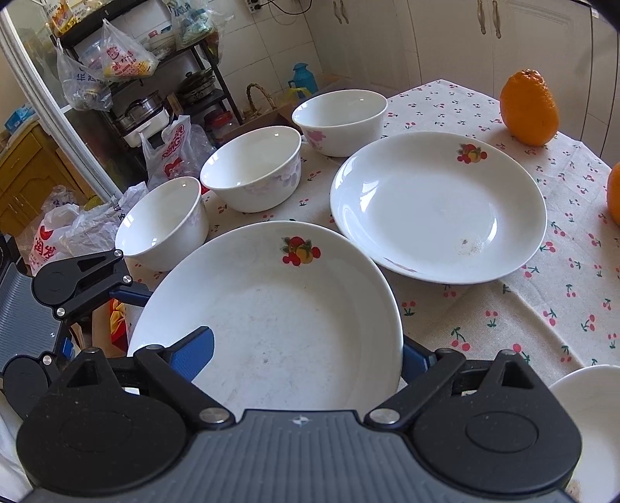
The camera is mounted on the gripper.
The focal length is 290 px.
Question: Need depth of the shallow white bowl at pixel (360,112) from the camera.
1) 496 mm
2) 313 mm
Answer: 2) 313 mm

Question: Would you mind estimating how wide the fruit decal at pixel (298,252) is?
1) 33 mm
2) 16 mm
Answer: 2) 16 mm

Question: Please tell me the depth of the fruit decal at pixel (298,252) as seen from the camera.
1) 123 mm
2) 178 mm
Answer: 2) 178 mm

